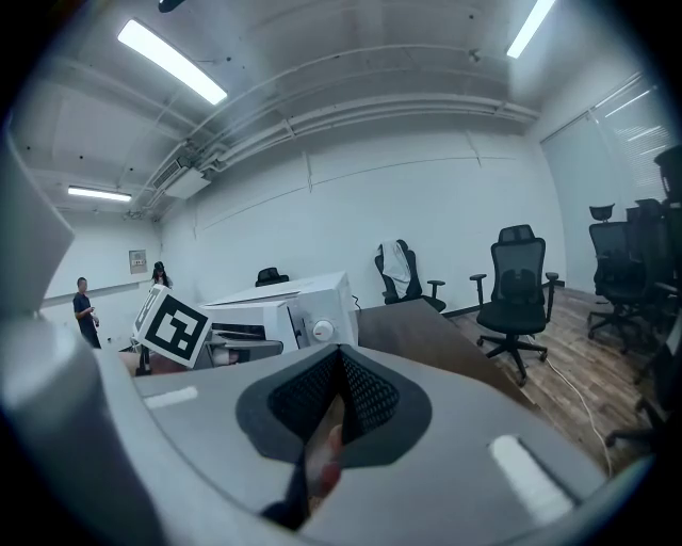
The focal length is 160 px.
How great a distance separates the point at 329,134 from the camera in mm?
1978

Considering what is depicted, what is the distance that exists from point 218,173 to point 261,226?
64.66 inches

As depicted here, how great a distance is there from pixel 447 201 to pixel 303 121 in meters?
2.02

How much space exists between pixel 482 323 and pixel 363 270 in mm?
1383

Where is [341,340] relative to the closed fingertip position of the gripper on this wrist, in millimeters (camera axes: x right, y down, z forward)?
(8, 96, 208)

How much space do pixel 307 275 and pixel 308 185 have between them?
1268 mm

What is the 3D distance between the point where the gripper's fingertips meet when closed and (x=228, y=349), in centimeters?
15.4

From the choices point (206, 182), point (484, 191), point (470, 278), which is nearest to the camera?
point (470, 278)

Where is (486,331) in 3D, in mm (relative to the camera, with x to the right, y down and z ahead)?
(1623, 704, 1375)

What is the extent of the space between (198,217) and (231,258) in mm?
1348

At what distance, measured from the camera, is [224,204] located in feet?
7.83

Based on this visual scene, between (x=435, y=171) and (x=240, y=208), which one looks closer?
(x=435, y=171)

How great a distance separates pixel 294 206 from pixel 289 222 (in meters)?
0.24

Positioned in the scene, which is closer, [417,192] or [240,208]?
[417,192]

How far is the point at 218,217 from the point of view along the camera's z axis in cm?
242.2

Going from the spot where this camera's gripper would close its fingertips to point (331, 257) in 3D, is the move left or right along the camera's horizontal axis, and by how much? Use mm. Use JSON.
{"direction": "left", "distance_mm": 114}

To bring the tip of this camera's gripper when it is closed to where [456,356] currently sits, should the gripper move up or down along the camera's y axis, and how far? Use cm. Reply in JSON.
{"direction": "down", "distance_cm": 18.1}

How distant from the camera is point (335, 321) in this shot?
0.32 meters

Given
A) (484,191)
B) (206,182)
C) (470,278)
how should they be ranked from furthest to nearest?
(206,182) → (484,191) → (470,278)

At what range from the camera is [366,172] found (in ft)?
6.36

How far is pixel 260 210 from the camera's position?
2.25 metres

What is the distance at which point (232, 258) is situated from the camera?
2403 millimetres

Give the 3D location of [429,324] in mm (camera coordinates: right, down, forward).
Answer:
(334, 213, 545)

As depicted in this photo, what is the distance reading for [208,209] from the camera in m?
2.48

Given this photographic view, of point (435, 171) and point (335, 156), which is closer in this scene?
point (435, 171)

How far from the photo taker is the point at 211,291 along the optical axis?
2564 mm

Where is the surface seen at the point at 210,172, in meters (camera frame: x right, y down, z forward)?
(-2.261, -1.660, 2.090)
